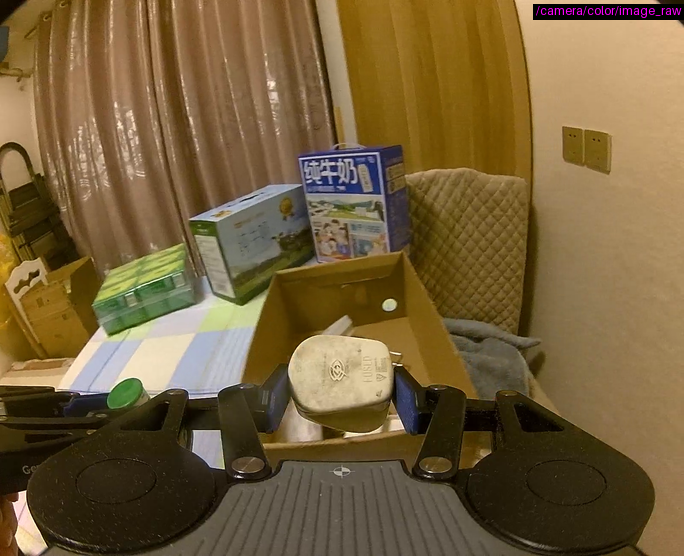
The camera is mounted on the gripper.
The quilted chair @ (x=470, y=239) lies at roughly 78.3 centimeters from the camera.
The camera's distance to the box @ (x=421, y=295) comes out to 41.5 centimeters.
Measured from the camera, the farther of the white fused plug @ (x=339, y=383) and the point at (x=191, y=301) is the point at (x=191, y=301).
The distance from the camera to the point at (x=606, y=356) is 56.8 centimeters.
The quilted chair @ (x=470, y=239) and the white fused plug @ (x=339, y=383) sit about 75.9 centimeters from each other.
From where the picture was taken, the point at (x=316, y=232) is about 77.8 centimeters away.
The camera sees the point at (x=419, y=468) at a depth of 5.7 centimeters.
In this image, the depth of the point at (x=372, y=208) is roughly 65.1 centimeters.
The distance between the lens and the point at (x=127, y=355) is 58.5 centimeters.
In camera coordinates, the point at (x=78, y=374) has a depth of 53.8 centimeters.
